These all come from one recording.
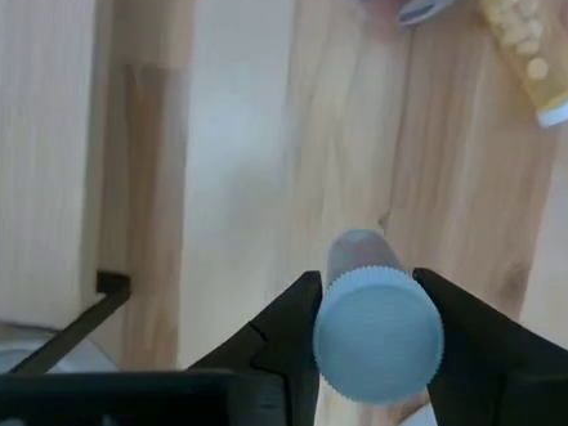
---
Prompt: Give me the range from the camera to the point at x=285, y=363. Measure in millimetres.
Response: 62

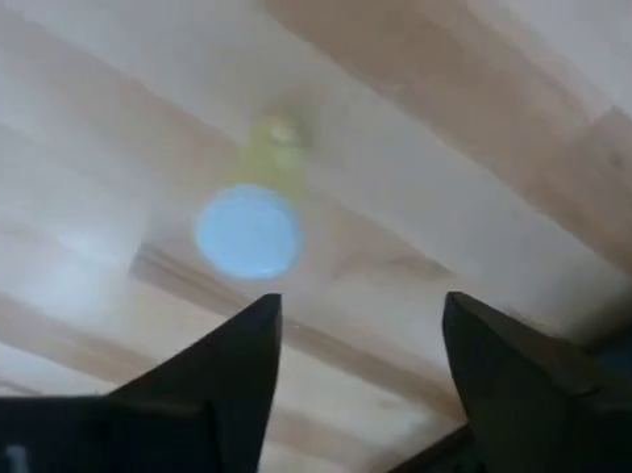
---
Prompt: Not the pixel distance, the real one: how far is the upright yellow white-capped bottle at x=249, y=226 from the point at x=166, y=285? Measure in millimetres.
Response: 113

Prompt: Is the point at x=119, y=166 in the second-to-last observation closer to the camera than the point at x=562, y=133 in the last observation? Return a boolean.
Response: false

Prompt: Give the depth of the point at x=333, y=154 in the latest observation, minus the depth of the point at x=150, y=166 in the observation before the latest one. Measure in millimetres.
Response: -45

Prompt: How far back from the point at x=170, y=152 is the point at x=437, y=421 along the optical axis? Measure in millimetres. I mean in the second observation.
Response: 101

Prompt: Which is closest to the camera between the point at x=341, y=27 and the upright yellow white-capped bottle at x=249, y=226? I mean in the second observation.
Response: upright yellow white-capped bottle at x=249, y=226

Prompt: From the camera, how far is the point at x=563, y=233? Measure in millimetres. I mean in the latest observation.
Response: 180

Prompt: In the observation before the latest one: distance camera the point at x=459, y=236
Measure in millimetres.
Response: 201

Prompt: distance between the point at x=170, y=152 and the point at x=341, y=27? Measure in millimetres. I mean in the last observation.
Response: 78

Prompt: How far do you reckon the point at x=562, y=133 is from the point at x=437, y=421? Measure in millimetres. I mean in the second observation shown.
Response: 191

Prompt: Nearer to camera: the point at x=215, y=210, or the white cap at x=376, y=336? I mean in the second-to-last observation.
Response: white cap at x=376, y=336

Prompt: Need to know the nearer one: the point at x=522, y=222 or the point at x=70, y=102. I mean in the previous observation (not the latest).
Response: point at x=70, y=102

